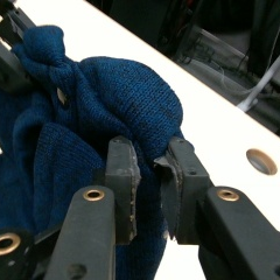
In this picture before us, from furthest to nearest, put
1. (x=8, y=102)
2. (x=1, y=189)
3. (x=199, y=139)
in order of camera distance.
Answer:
(x=199, y=139) > (x=1, y=189) > (x=8, y=102)

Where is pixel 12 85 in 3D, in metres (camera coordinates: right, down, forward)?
(-0.075, -0.032, 0.143)

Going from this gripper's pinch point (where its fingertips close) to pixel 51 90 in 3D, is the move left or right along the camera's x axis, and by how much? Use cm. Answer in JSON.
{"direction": "left", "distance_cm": 4.7}

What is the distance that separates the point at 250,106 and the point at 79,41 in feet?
5.337

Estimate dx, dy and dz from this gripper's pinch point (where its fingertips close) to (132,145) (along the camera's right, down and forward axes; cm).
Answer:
(-0.5, -0.4, -1.7)

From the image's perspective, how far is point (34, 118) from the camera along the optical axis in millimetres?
129

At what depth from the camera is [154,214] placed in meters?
0.099

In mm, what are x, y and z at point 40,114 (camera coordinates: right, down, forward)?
(-53, -13, 131)

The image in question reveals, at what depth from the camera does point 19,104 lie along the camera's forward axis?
15.5 cm

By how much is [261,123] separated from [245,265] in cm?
190.0

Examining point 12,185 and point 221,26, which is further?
point 221,26

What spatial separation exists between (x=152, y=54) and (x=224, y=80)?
1693 millimetres

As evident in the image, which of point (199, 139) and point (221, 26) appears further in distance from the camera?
point (221, 26)

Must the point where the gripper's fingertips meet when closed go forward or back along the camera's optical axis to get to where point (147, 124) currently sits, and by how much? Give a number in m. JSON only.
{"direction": "back", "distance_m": 0.020}

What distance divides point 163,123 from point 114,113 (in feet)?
0.064

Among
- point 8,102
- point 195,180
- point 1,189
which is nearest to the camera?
point 195,180

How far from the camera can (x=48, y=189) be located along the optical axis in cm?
11.9

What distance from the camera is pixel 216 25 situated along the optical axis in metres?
2.159

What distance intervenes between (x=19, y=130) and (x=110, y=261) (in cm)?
10.6

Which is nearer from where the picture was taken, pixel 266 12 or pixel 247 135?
pixel 247 135

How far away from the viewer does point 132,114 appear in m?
0.094

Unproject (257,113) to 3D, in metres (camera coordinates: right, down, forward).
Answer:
(0.821, -0.185, 1.833)

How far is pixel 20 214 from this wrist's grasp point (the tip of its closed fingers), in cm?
15.5

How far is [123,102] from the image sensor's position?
9.5 cm

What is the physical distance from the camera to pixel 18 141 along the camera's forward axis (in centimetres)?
13.9

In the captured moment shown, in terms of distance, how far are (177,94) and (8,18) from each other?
325mm

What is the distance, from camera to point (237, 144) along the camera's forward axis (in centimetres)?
39.7
